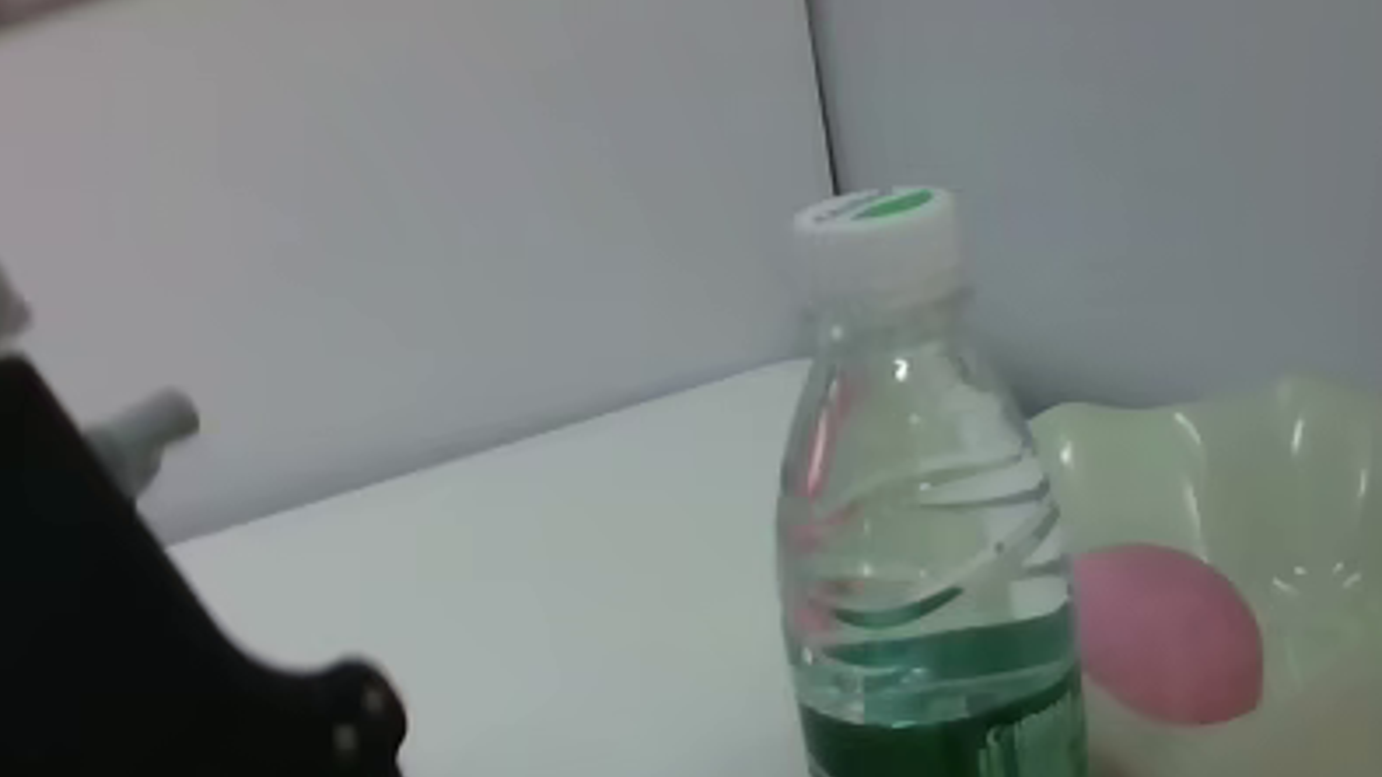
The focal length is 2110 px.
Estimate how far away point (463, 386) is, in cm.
90.3
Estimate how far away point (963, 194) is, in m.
0.860
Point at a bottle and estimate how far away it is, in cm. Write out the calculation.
Position in the image: (918, 530)
Edges: (789, 640), (1071, 609)
Size in the image = sqrt((1071 - 789)^2 + (640 - 609)^2) = 284 px
True size ≈ 5.6 cm
Depth = focal length * true size / size in the image = 2110 * 5.6 / 284 = 41.6 cm
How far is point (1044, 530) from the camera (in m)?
0.413
